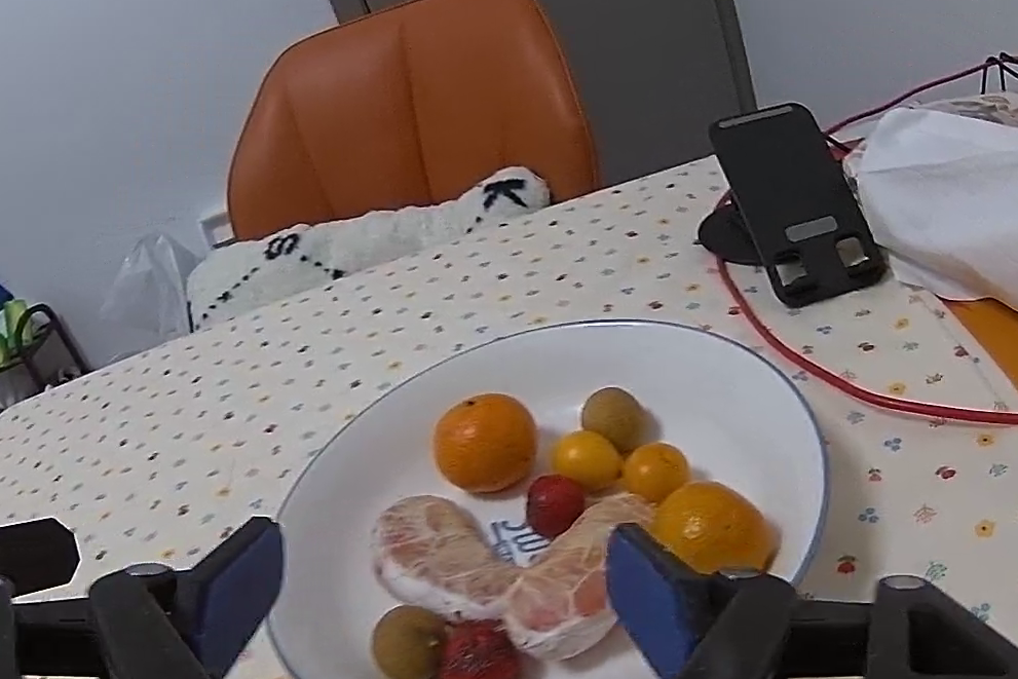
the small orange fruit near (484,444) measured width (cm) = 4
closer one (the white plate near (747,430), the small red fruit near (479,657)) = small red fruit
